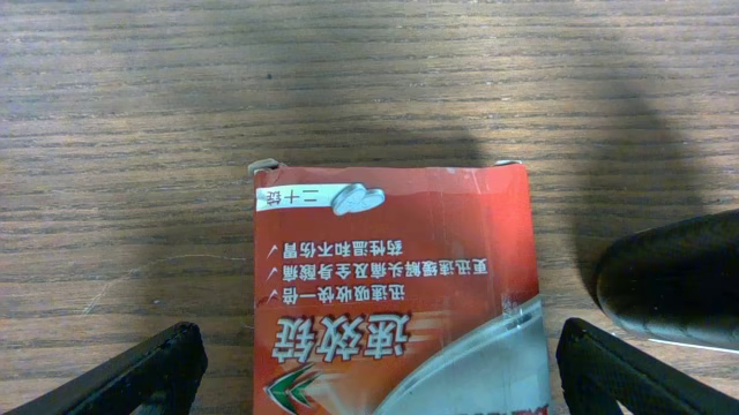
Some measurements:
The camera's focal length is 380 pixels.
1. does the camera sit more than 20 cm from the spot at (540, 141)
no
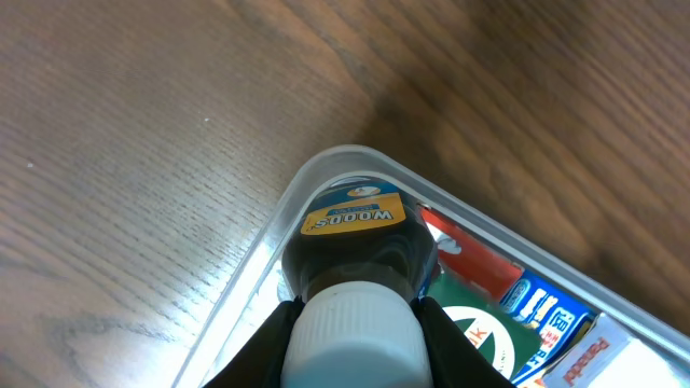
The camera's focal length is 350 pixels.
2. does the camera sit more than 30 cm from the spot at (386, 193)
no
